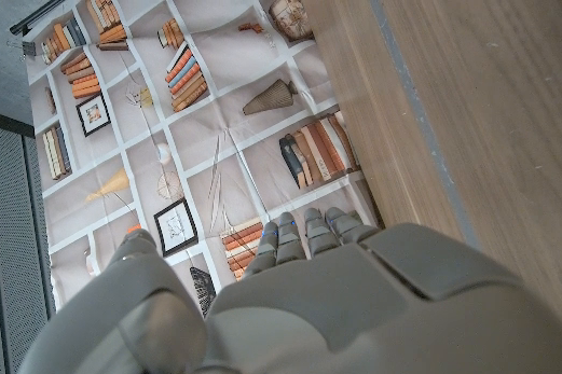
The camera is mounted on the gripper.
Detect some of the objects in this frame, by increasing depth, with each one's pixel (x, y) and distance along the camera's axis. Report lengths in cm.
1. bookshelf print backdrop: [114, 150], 66.9 cm
2. black metal rod: [22, 27], 82.1 cm
3. grey perforated panel: [30, 144], 133.9 cm

